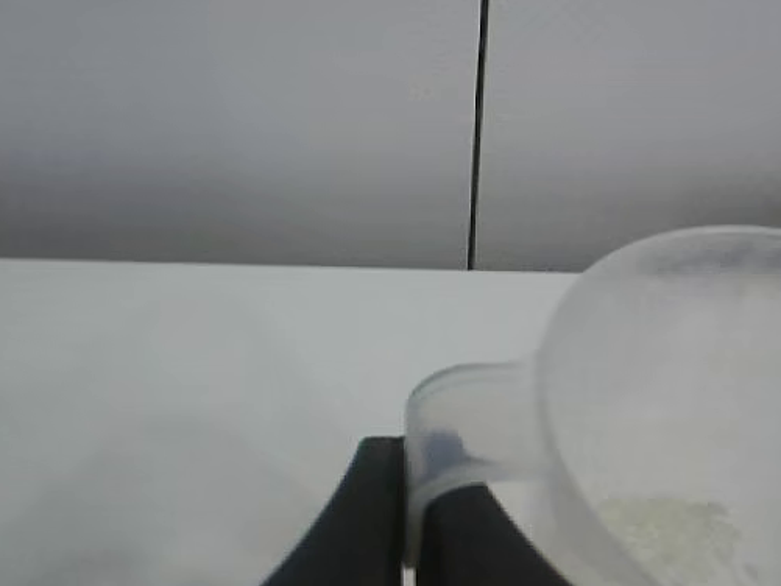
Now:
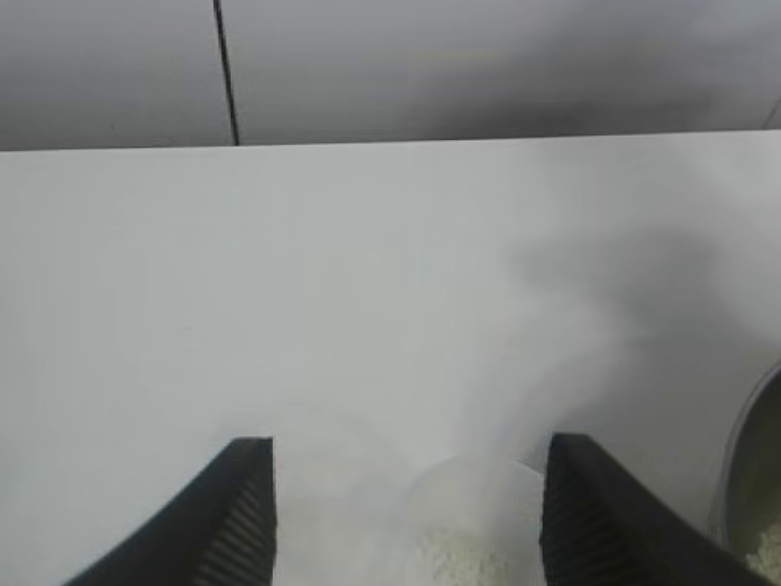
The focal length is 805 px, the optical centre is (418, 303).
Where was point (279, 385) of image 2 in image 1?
hidden
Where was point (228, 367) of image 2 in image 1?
hidden
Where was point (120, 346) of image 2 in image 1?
hidden
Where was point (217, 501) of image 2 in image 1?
on the gripper
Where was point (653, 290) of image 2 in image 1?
out of view
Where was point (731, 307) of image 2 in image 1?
out of view
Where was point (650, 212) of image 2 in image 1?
out of view
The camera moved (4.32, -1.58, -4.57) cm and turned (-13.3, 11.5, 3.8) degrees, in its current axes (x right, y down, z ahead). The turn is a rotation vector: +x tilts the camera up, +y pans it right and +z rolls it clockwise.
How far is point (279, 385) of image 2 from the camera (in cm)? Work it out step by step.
Match in image 1: hidden, so can't triangulate
Estimated depth ≈ 37.5 cm
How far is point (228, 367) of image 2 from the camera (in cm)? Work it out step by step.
Match in image 1: hidden, so can't triangulate
Estimated depth ≈ 37.8 cm
